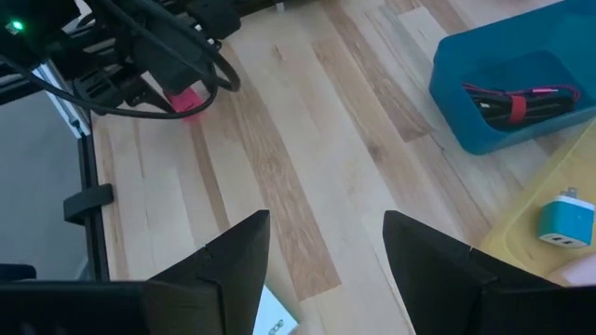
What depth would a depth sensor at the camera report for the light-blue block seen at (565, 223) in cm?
approx. 27.0 cm
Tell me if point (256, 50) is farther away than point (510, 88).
yes
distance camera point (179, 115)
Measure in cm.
approx. 36.9 cm
